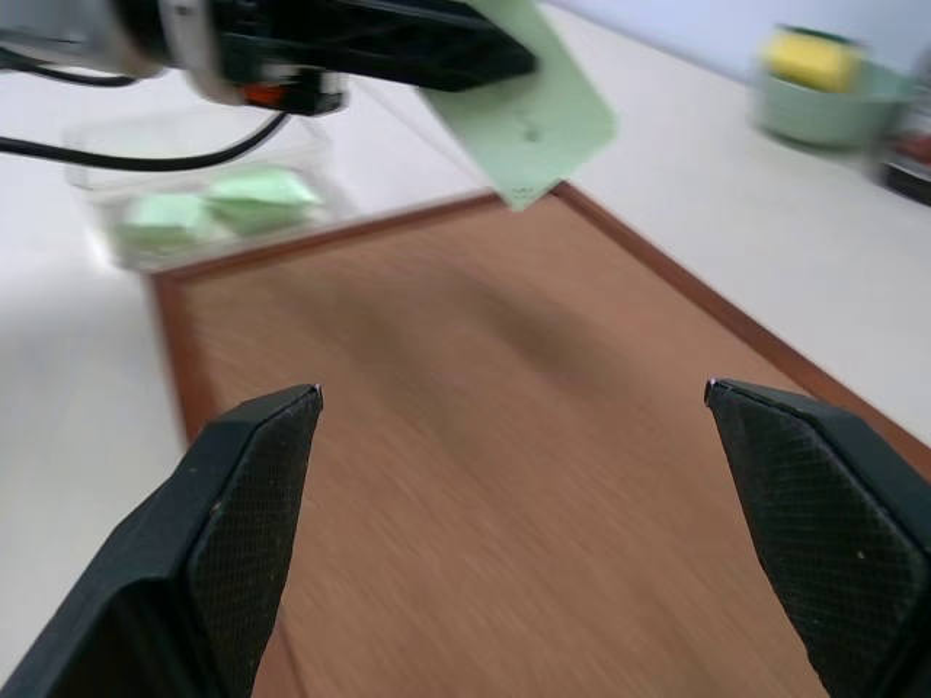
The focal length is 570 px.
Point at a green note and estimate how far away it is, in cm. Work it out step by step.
Pixel: (528, 130)
Opposite edges: (455, 136), (567, 52)
Size in the image = sqrt((567 - 455)^2 + (136 - 52)^2) = 140 px
Actual size: about 5.0 cm
Depth = focal length * actual size / size in the image = 570 * 5.0 / 140 = 20.4 cm
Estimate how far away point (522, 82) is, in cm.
21.0
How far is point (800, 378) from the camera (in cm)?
29.1
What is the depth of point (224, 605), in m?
0.06
